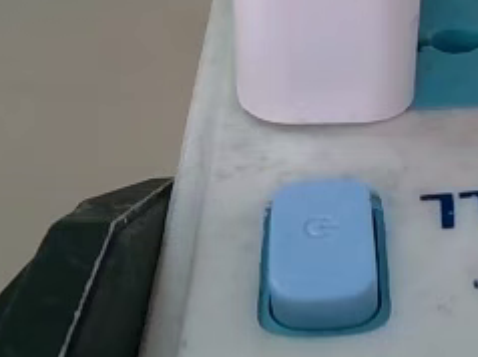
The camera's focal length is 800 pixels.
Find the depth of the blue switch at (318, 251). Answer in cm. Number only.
7.7

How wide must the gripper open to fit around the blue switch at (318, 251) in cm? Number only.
1.2

